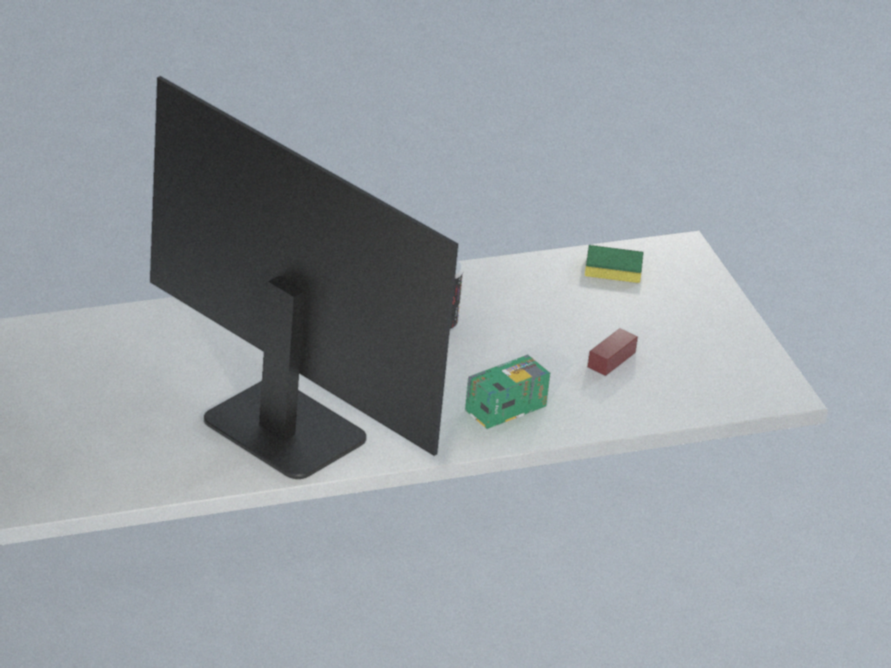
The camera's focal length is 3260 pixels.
point (138, 143) camera depth (m):
7.11
the sponge at (614, 263) / the box at (507, 391) distance (m):
0.48
point (311, 557) vs point (371, 376) nearer:
point (371, 376)
measured distance the monitor at (299, 286) to the block at (612, 351) (m):
0.62
3D dist point (290, 137) to point (311, 557) (m):
1.47
farther from lens, point (99, 237) or the sponge at (614, 263):
point (99, 237)
